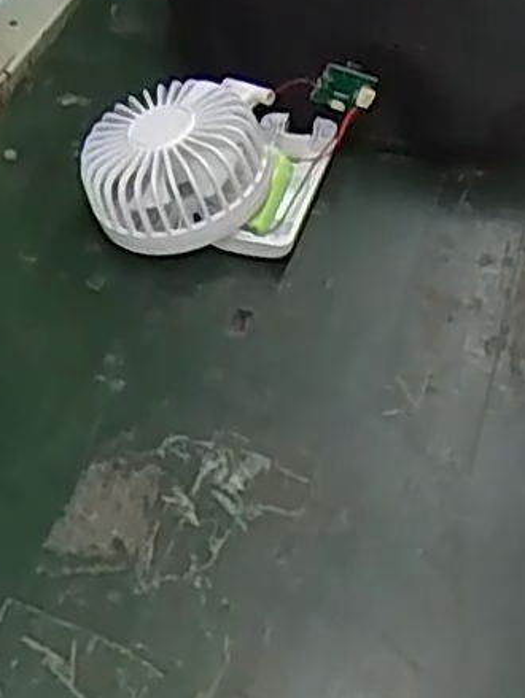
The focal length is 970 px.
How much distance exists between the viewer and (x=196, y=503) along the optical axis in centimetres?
38.4

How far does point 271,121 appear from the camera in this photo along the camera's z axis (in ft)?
1.675

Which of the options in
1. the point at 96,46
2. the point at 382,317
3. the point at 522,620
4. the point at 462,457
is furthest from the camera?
the point at 96,46

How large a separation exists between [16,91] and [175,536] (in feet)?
0.951

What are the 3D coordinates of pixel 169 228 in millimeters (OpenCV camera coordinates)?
(-42, -55, 435)

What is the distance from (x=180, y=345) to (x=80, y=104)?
17.7 centimetres

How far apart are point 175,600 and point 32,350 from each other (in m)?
0.133

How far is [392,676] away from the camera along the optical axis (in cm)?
34.6

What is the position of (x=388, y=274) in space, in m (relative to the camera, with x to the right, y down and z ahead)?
(0.059, -0.035, 0.456)

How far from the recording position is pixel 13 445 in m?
0.399

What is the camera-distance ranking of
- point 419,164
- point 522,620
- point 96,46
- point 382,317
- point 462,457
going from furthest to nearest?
point 96,46 → point 419,164 → point 382,317 → point 462,457 → point 522,620

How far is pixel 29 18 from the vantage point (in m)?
0.564

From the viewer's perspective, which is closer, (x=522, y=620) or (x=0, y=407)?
(x=522, y=620)

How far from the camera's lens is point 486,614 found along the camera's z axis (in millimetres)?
360

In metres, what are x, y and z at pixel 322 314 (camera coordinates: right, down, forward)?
(0.027, -0.016, 0.445)

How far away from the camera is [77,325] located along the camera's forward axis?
0.437 m

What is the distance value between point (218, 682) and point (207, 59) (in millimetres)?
331

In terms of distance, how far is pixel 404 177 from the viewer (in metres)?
0.500

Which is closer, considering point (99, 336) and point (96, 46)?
point (99, 336)

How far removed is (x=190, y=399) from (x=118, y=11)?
28.3 cm

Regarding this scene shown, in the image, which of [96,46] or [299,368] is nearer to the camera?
[299,368]

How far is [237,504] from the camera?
384 millimetres

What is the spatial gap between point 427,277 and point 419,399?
0.069 metres
